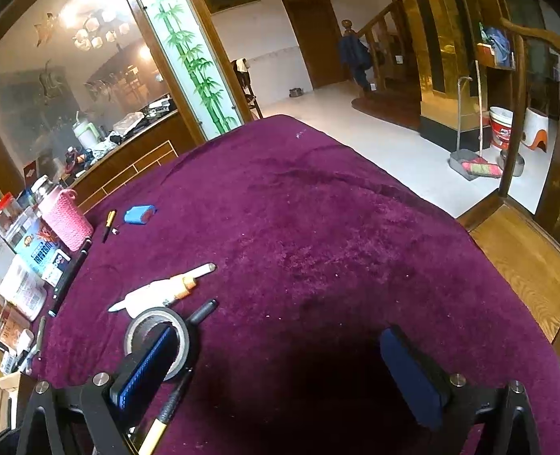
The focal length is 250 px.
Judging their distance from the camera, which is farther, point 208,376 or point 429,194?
point 429,194

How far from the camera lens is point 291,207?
0.25m

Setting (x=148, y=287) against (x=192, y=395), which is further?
(x=148, y=287)

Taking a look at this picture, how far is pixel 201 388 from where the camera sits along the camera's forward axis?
0.439 ft

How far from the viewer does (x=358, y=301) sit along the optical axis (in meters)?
0.15

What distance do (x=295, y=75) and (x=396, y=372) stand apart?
15.670 feet

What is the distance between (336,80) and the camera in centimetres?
407.4

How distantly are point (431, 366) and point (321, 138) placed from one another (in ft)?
1.13

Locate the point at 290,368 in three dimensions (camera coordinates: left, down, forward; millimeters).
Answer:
(-6, 85, 131)

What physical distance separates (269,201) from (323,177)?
0.07 meters

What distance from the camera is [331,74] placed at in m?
3.99

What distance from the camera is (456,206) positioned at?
3.695 ft

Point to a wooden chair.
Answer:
(529, 251)

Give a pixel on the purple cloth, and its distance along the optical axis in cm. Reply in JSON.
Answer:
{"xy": [322, 239], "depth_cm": 20.4}

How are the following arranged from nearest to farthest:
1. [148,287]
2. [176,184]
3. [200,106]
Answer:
1. [148,287]
2. [176,184]
3. [200,106]

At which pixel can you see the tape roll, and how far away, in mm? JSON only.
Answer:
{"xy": [184, 342], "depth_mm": 145}

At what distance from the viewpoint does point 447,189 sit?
124.7 centimetres

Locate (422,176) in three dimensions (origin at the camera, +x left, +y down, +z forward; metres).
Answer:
(-0.933, -0.362, 1.404)

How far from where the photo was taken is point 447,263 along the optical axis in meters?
0.14

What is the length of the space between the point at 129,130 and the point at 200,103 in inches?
14.57
